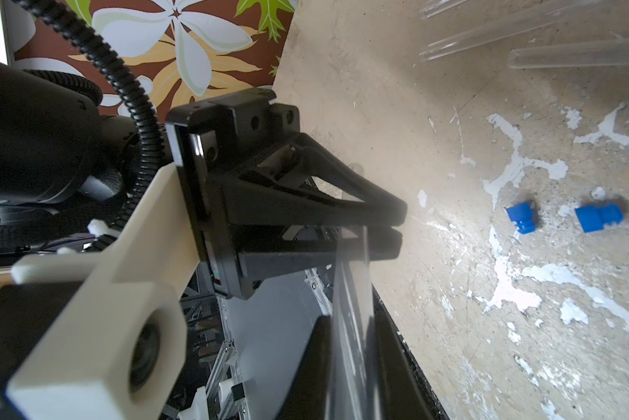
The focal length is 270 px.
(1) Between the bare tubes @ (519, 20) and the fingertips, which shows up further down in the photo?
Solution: The fingertips are further down in the photo.
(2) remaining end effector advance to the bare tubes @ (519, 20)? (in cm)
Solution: Around 18.3 cm forward.
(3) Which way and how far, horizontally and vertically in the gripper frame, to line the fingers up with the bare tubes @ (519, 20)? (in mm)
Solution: It's 135 mm right and 96 mm up in the gripper's frame.
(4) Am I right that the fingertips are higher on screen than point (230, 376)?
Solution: Yes.
